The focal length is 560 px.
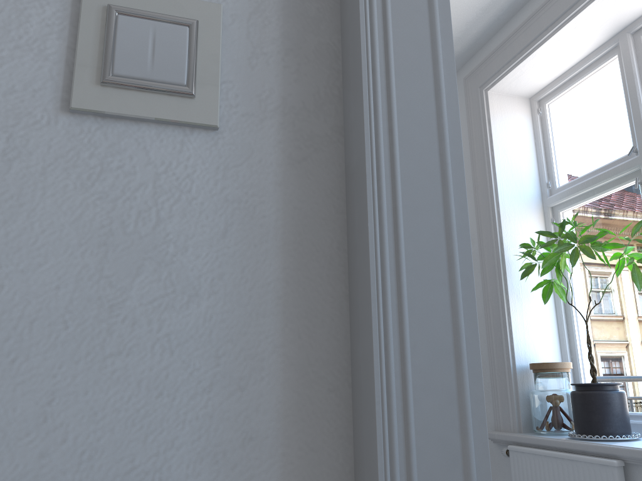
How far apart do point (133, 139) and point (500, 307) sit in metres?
2.76

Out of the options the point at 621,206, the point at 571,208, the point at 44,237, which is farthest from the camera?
the point at 571,208

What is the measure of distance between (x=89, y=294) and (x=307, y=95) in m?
0.27

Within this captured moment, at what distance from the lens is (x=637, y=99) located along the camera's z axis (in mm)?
2595

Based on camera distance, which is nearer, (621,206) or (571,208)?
(621,206)

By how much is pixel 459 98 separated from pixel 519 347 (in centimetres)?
159

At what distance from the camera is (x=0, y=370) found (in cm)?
40

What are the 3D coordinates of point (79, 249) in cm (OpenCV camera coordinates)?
(-19, 0, 44)

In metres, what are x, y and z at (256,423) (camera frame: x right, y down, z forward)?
(-0.05, 0.14, 0.45)

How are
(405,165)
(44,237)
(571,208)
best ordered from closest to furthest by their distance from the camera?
(44,237) → (405,165) → (571,208)

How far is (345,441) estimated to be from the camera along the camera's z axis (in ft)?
1.54

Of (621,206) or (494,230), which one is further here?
(494,230)

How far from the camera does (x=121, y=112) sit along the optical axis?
47cm

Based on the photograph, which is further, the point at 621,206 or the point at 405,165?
the point at 621,206

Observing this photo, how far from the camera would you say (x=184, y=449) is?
0.43m

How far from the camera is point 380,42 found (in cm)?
52

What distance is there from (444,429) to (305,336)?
137 millimetres

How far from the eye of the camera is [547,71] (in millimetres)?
3043

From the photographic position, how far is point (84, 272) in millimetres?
438

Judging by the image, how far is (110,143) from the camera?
0.47 metres

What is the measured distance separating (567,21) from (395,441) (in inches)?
109

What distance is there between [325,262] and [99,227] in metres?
0.19

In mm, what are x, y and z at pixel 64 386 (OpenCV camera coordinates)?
(-191, 106, 414)
